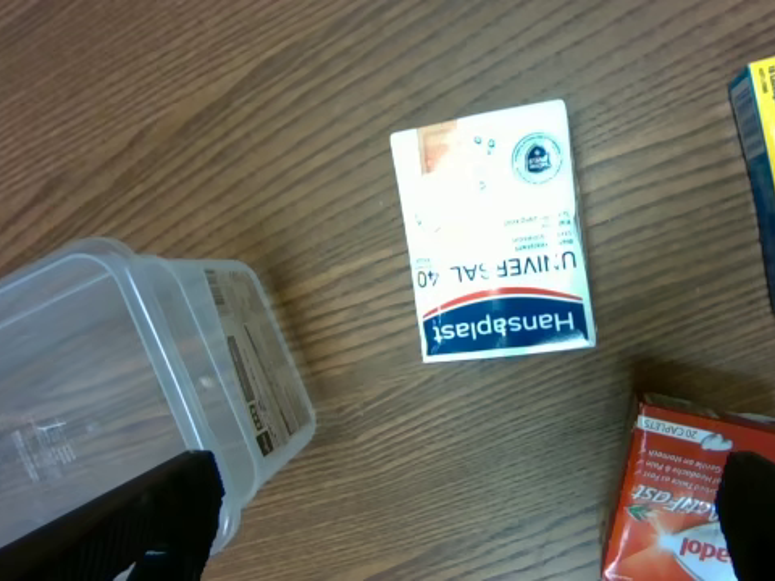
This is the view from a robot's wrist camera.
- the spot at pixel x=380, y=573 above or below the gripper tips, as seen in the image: below
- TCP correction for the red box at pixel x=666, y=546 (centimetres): right by 9 / down by 13
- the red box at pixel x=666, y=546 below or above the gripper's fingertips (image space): below
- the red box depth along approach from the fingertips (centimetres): 9
